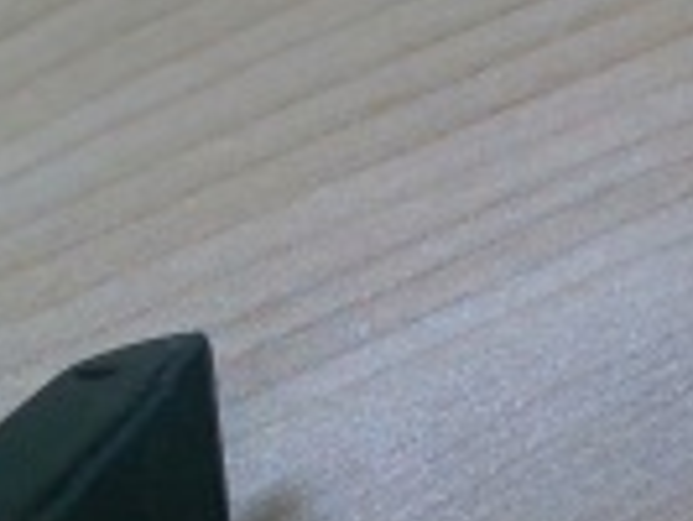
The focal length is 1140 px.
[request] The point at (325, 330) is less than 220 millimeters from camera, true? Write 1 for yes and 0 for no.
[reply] 1
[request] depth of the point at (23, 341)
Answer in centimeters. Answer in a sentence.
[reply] In camera coordinates, the point at (23, 341) has a depth of 11.9 centimeters.
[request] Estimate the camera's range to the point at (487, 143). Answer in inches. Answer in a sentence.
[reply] Looking through the camera, the point at (487, 143) is about 4.9 inches away.
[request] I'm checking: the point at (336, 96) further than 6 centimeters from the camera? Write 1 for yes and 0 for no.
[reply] 1
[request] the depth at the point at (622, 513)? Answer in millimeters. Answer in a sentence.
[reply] From the viewpoint of this photo, the point at (622, 513) is 100 millimeters away.
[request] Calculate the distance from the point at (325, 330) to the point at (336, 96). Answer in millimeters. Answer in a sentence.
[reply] The real-world distance between the point at (325, 330) and the point at (336, 96) is approximately 30 millimeters.
